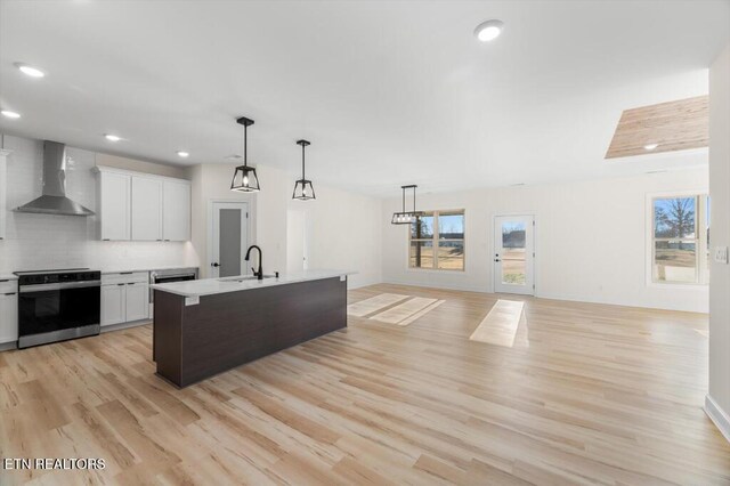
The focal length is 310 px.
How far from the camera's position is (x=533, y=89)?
284cm

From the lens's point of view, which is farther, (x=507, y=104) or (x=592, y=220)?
(x=592, y=220)

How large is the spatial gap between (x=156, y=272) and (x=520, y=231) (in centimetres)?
791

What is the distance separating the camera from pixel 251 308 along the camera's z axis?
11.2 feet

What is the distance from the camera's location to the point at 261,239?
575cm

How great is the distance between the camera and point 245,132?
364 cm

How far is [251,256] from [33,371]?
3059 millimetres

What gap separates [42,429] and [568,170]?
786 cm

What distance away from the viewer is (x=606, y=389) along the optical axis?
110 inches

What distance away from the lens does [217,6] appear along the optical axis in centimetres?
183

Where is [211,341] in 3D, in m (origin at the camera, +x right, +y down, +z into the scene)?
(-1.53, 0.99, 3.05)

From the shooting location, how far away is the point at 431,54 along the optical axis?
230 centimetres

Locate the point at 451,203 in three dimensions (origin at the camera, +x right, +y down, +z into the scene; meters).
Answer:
(2.46, -1.13, 8.75)

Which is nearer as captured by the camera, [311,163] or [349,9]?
[349,9]

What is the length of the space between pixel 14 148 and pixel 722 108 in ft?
25.0

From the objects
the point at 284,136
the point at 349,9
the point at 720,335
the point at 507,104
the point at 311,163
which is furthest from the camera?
the point at 311,163

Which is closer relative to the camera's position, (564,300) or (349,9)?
(349,9)

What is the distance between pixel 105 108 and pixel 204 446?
3.48 meters

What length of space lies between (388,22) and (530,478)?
289cm

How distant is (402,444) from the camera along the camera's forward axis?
2.05 metres

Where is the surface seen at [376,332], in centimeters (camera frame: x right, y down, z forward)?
(18, 134, 458)

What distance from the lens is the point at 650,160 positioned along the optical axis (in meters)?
5.29

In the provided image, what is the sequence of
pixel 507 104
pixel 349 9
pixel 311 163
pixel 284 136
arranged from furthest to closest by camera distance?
pixel 311 163
pixel 284 136
pixel 507 104
pixel 349 9
